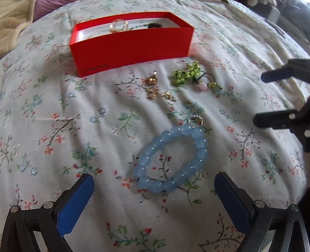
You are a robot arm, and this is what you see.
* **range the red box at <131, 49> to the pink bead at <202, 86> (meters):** 0.113
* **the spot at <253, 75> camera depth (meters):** 0.211
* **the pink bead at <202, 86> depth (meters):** 0.184
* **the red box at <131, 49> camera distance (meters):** 0.175
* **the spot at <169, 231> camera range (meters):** 0.100
